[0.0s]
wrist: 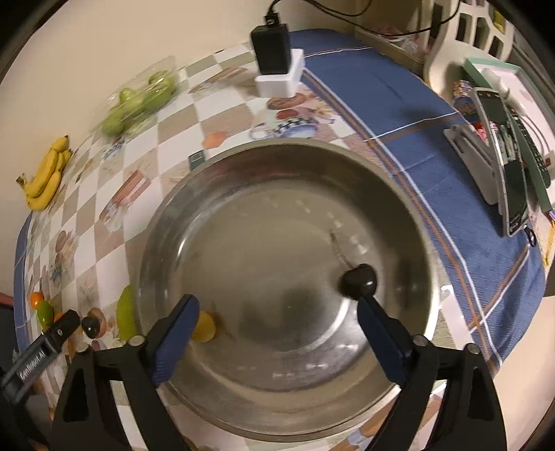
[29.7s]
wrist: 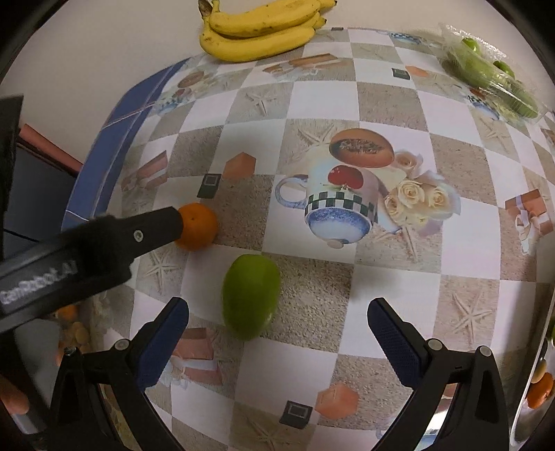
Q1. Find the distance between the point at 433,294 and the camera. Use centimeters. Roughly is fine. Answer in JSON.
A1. {"answer_cm": 11}

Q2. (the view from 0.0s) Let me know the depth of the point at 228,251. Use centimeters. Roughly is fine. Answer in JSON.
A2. {"answer_cm": 18}

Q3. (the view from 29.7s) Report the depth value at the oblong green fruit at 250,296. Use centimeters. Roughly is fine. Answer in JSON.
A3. {"answer_cm": 12}

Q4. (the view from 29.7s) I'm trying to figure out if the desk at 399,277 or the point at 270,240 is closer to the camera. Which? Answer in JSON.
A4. {"answer": "desk at 399,277"}

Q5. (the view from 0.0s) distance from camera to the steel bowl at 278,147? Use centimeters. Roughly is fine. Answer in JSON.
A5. {"answer_cm": 17}

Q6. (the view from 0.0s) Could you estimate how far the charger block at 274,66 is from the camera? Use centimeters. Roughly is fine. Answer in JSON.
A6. {"answer_cm": 20}

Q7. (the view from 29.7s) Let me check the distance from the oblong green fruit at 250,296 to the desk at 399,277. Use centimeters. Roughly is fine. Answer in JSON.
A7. {"answer_cm": 10}

